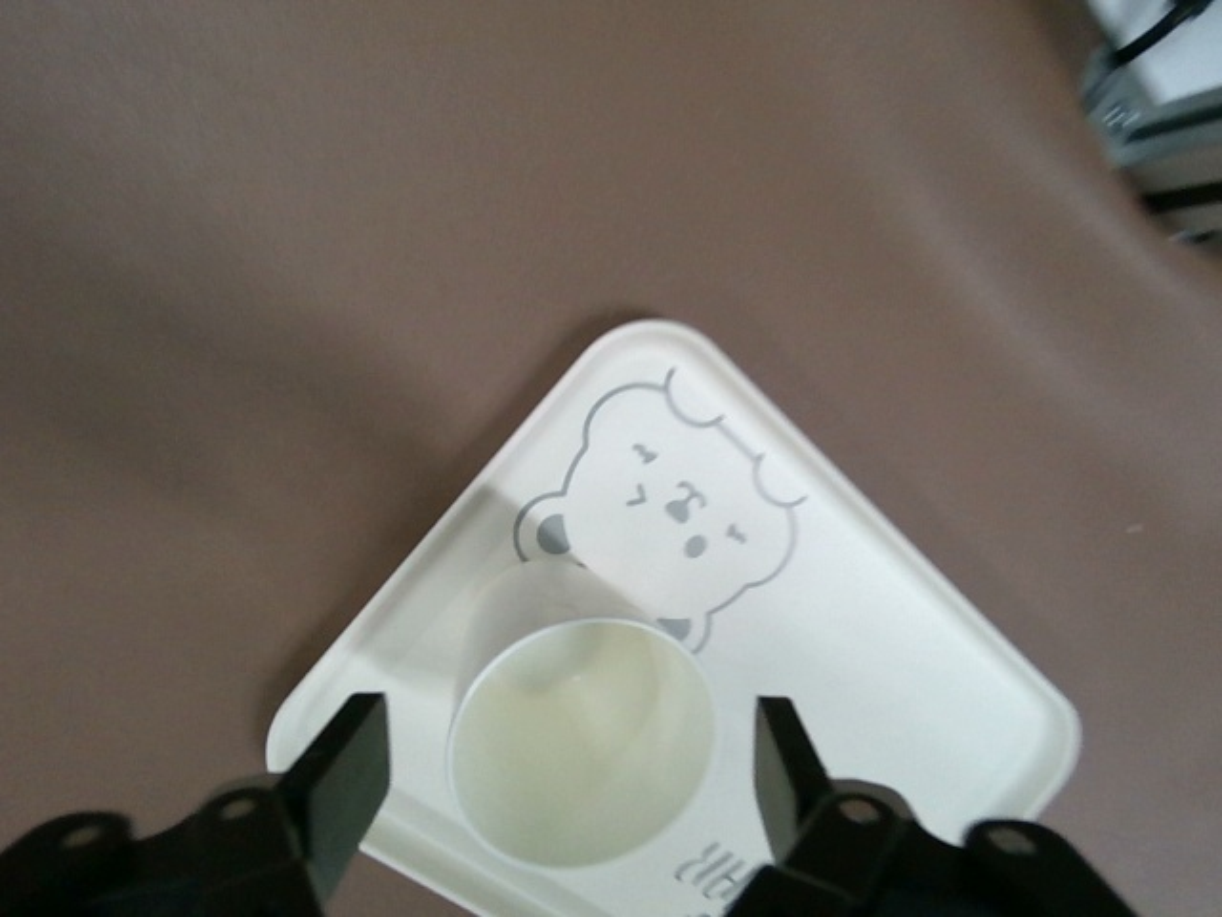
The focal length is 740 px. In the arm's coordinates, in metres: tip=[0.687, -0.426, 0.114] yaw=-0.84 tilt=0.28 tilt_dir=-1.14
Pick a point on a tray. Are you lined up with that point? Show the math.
Tray: pixel (896, 652)
Where the gripper would land: (507, 586)
Offset right in the picture ≈ 0.165 m
Offset up in the picture ≈ -0.047 m
Picture right, in the arm's axes = (cos(yaw), sin(yaw)) = (cos(-0.84), sin(-0.84)) = (0.667, -0.745)
Picture up, in the arm's axes = (-sin(yaw), cos(yaw)) = (0.745, 0.667)
Move = offset right × picture right + offset up × picture up = 0.165 × (0.667, -0.745) + (-0.047) × (0.745, 0.667) = (0.075, -0.154) m
Target = tip + move = (0.687, -0.426) + (0.075, -0.154) = (0.762, -0.580) m
Length of the move = √(0.075² + (-0.154)²) = 0.171 m
Lined up (within 0.02 m)? 0.171 ≥ 0.02, so no
